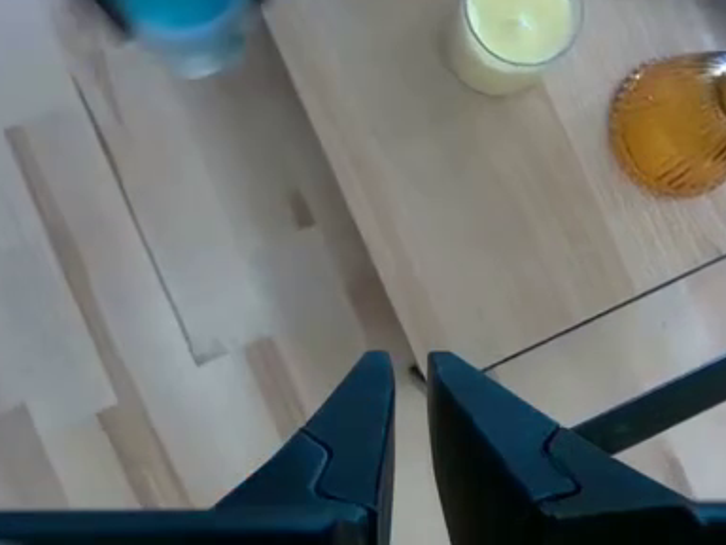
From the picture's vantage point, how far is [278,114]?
0.332 metres

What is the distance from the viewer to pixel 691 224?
29.7 cm

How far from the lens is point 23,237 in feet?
1.047

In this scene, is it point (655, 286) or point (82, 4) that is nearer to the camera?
point (655, 286)

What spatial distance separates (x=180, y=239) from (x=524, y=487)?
0.946 ft

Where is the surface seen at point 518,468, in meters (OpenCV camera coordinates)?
(0.017, 0.021, 0.066)

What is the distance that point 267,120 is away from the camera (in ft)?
1.086

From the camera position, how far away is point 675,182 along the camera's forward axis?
0.288m

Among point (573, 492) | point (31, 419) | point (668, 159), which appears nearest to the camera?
point (573, 492)

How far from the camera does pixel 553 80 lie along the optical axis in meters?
0.296

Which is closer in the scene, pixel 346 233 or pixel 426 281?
pixel 426 281

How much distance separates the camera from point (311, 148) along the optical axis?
332 mm

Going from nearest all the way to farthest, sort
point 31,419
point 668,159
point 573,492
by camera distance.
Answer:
point 573,492 → point 668,159 → point 31,419

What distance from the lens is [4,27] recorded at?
0.324 metres

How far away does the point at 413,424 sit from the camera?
0.328 metres

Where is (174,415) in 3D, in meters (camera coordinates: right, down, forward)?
(-0.098, 0.074, 0.320)

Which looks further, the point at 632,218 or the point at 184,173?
the point at 184,173

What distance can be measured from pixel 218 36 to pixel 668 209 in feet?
0.724

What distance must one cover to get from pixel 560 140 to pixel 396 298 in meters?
0.110

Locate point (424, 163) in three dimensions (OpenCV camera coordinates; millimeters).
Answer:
(29, -51, 289)

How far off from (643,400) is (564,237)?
14.8cm

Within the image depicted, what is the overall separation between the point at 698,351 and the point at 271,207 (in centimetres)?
24.9

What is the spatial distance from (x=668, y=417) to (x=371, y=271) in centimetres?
19.4
